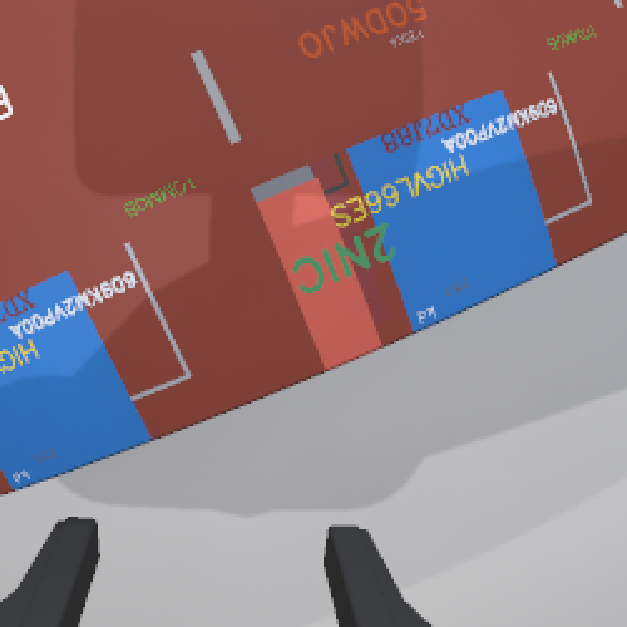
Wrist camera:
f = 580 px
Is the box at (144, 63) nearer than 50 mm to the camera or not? No
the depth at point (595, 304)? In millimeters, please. Its depth is about 173 mm.
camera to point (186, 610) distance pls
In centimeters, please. I'd say 17.8 cm.
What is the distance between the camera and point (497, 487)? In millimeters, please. Approximately 183 mm.
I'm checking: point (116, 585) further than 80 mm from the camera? Yes
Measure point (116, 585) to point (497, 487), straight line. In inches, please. It's about 5.1 in.
